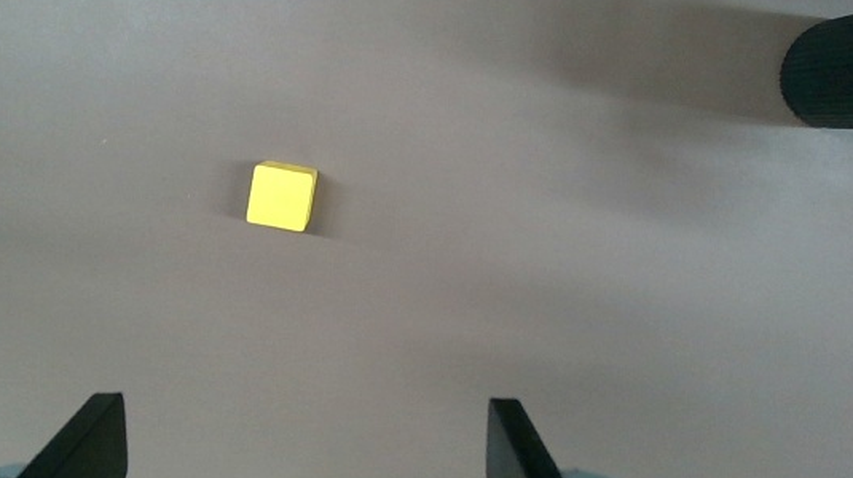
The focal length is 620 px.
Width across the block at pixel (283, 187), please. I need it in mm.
It's about 52 mm across.
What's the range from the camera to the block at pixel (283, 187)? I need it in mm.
Its depth is about 516 mm.
